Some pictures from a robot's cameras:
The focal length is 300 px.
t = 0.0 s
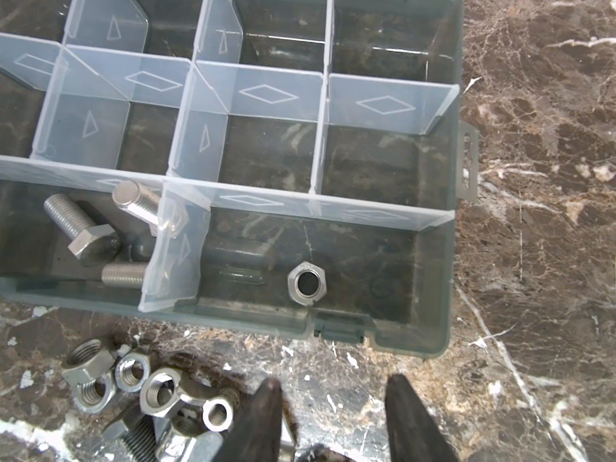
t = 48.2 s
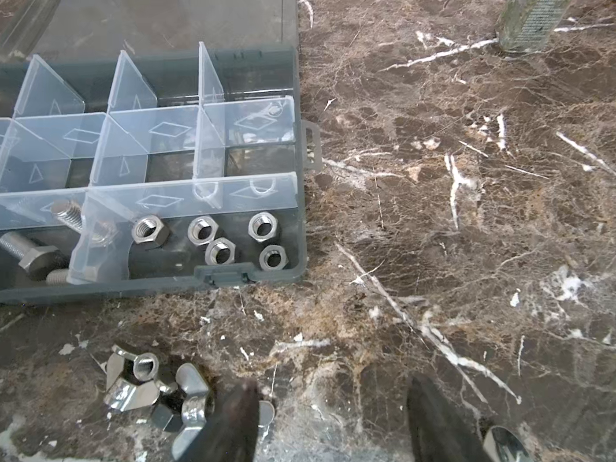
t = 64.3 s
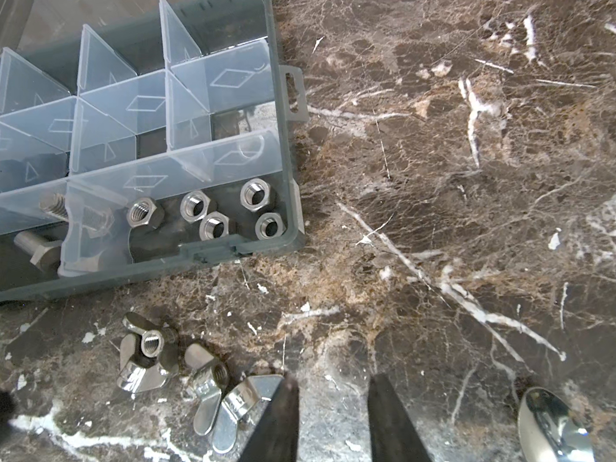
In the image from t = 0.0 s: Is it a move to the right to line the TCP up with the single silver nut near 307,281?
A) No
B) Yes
A
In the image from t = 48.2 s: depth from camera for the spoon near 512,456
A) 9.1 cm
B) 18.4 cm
B
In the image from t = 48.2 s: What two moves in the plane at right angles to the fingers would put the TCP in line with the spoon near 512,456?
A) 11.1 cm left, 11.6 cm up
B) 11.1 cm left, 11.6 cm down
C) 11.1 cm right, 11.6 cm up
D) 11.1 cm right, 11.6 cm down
D
